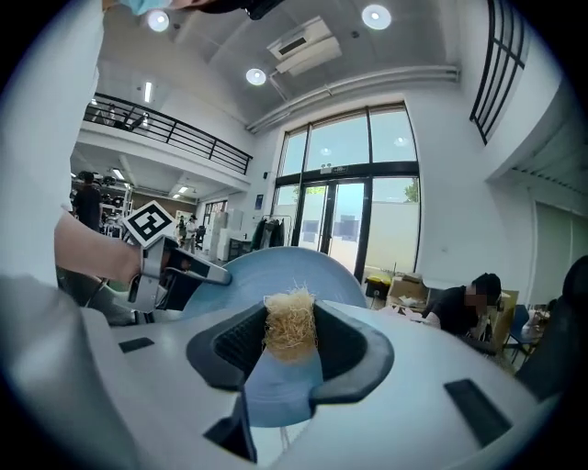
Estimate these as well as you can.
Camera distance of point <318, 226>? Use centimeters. About 303.6 cm from the camera.
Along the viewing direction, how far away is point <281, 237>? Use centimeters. Somewhere near 316.9 cm.
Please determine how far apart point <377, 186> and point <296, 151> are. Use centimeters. It comes to 250.3 cm.
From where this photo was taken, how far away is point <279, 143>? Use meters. That's 3.827 m.
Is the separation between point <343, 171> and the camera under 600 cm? Yes.
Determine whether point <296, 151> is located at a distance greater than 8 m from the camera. No.
